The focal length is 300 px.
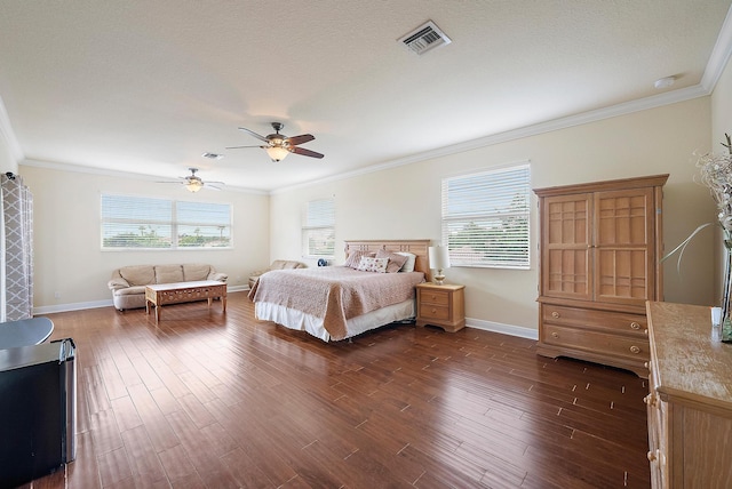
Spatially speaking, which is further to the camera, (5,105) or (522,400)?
(5,105)

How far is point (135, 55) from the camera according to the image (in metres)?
2.30

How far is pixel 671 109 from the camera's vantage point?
9.75 feet

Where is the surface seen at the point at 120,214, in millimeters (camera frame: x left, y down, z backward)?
(5054, -624, -6145)

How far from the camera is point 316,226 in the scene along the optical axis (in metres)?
7.01

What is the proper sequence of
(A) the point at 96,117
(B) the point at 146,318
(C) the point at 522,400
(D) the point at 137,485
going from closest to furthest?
(D) the point at 137,485, (C) the point at 522,400, (A) the point at 96,117, (B) the point at 146,318

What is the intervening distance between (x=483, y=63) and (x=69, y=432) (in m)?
3.80

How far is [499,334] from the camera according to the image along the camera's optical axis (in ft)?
13.1

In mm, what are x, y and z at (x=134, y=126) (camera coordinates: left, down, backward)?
(2848, -1456, -3668)

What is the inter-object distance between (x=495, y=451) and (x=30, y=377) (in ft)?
8.77

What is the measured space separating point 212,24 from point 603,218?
143 inches

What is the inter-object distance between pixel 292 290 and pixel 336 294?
2.80 ft

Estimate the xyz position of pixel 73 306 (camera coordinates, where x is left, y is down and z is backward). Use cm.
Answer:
(548, 117, -559)

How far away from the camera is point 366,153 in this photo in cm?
485

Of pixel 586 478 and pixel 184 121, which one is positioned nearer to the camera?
pixel 586 478

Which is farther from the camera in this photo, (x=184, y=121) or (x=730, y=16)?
(x=184, y=121)

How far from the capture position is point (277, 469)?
1657mm

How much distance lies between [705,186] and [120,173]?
8804 millimetres

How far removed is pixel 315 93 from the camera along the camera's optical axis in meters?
2.87

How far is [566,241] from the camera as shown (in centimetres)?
308

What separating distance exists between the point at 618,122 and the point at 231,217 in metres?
7.69

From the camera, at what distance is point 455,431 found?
6.48 feet

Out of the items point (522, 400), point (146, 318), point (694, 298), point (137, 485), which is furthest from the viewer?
point (146, 318)
